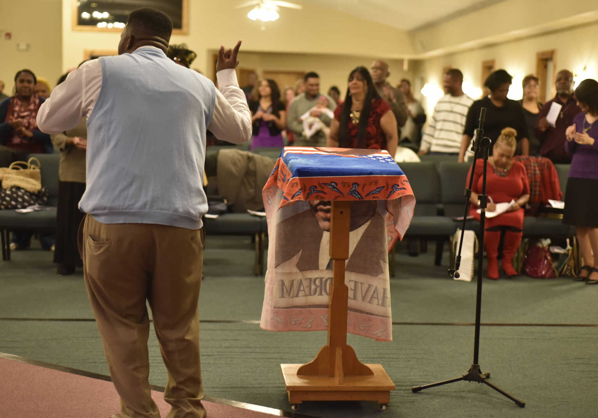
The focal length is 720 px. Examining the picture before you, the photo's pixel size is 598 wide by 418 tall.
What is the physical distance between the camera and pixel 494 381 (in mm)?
3410

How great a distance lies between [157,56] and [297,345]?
6.62 feet

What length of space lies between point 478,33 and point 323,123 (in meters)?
7.28

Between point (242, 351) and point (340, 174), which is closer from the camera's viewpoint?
point (340, 174)

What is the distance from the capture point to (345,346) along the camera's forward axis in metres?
3.05

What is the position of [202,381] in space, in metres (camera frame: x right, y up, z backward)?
(-0.43, -0.77, -3.20)

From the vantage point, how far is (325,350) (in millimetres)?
3065

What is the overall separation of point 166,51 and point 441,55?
1540 cm

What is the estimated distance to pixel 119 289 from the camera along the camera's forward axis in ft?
7.95

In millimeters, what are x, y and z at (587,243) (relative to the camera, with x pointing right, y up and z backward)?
(2304, -273, -5745)

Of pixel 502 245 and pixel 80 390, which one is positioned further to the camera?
pixel 502 245

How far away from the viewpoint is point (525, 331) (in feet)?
14.2

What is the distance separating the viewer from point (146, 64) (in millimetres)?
2359

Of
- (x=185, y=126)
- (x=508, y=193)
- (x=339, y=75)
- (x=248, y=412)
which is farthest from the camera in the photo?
(x=339, y=75)

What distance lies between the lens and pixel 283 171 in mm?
2971

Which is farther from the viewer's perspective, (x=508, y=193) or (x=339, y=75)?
(x=339, y=75)

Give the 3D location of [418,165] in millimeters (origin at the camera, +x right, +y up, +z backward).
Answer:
(1095, 401, -6593)

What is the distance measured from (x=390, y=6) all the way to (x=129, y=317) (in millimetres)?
13648

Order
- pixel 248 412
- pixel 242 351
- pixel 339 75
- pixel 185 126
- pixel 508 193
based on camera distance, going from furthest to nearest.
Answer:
pixel 339 75
pixel 508 193
pixel 242 351
pixel 248 412
pixel 185 126

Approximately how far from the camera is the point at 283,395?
3.17 m

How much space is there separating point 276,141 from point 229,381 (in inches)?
193

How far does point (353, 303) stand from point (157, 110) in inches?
51.4

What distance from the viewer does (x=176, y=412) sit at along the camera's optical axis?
262 cm
